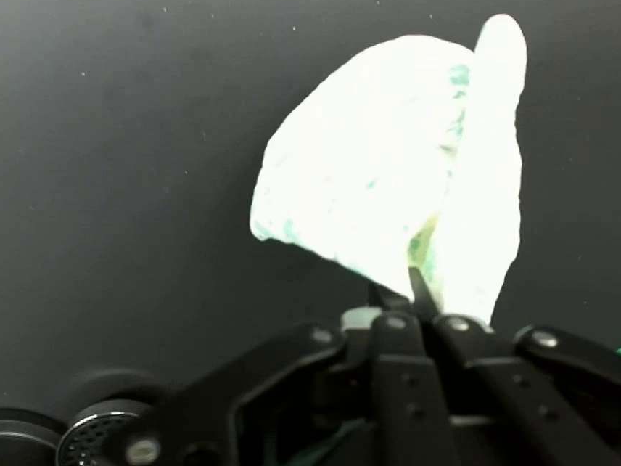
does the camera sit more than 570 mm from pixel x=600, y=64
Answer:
No
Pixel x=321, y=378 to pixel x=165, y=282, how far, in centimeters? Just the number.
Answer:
30.2
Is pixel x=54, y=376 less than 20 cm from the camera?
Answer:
No
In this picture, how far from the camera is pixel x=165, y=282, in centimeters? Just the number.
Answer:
39.8
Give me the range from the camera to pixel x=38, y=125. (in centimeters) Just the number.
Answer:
34.2
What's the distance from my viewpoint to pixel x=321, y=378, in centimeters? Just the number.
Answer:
11.7
